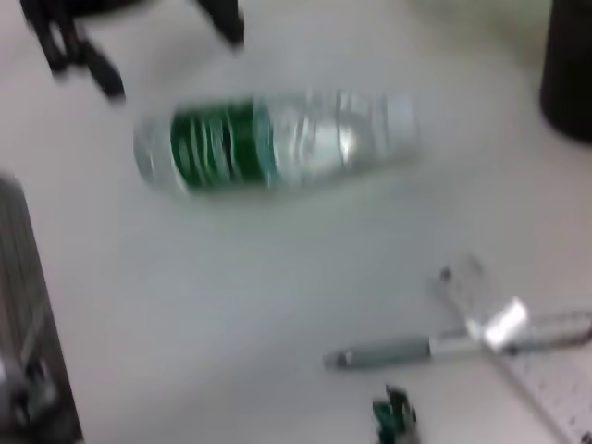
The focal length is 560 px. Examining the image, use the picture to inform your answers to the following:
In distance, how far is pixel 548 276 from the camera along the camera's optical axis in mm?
302

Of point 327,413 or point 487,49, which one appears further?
point 487,49

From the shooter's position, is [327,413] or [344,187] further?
[344,187]

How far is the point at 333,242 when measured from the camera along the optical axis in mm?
346

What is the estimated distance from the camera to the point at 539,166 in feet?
1.11

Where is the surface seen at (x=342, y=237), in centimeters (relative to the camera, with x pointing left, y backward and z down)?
(-2.5, -34.6, 0.9)

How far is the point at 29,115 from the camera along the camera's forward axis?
49.1 centimetres

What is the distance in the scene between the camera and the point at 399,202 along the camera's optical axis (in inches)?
13.78

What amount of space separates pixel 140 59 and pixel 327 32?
0.556ft

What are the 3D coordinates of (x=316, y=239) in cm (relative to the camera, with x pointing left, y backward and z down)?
(-0.9, -35.1, 1.0)

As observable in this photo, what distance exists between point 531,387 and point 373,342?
80 mm

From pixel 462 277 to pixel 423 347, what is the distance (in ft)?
0.16

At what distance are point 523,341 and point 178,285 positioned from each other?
0.672 ft

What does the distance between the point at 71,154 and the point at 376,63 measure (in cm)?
25.0

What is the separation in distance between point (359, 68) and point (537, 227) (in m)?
0.18

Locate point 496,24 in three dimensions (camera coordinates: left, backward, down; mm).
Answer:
(-142, -413, -145)

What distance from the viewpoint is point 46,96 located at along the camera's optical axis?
19.62 inches

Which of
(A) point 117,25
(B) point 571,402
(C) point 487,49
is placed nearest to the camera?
(B) point 571,402

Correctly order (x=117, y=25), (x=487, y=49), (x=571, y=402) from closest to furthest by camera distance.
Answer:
(x=571, y=402) < (x=487, y=49) < (x=117, y=25)

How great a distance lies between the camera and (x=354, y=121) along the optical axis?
36.6 centimetres

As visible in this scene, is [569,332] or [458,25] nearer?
[569,332]

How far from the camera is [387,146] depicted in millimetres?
369

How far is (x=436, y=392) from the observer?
0.28 metres
